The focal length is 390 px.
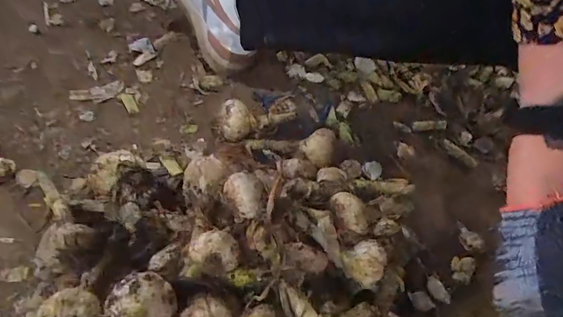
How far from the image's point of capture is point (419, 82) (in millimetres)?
650

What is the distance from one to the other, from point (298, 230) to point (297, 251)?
3.0cm

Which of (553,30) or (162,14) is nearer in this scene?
(553,30)

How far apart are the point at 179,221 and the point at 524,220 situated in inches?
13.27

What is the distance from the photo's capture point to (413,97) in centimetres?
63.7

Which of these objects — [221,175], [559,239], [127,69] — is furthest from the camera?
[127,69]

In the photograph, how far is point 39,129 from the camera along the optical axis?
56.6 cm

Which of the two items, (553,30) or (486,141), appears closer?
(553,30)

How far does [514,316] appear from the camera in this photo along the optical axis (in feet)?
0.82

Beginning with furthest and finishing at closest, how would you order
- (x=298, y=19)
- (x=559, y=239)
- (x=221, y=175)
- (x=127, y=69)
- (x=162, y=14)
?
(x=162, y=14) → (x=127, y=69) → (x=298, y=19) → (x=221, y=175) → (x=559, y=239)

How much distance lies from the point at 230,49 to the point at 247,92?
7.4 cm

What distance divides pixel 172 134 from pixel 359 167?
280 mm

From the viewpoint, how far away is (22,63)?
62.4cm

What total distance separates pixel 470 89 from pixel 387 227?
324 millimetres

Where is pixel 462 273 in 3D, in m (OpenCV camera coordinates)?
(0.224, 0.142, 0.480)

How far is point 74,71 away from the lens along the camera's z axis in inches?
25.00

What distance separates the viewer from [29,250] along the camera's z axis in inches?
18.49

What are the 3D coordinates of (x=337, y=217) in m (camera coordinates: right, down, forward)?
(0.064, 0.067, 0.440)

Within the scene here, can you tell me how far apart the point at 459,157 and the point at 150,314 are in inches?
18.81

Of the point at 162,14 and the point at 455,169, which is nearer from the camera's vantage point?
the point at 455,169

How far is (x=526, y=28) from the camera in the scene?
0.28 metres

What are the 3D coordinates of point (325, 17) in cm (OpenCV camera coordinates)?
(6.5, -20.8, 57.4)

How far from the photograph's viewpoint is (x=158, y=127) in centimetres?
58.6
